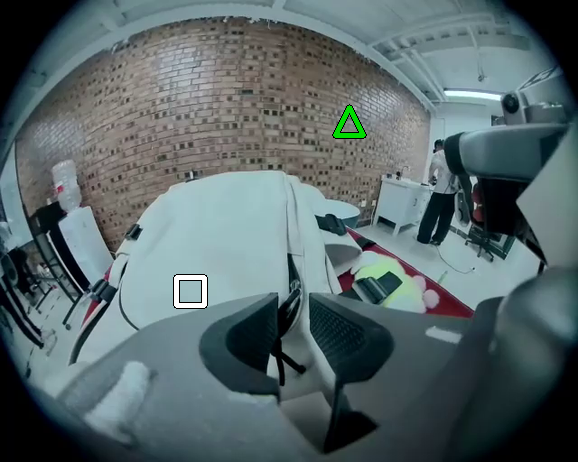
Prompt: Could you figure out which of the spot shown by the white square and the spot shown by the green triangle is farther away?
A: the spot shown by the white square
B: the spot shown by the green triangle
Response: B

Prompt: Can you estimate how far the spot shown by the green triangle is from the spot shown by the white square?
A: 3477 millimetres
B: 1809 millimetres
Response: B

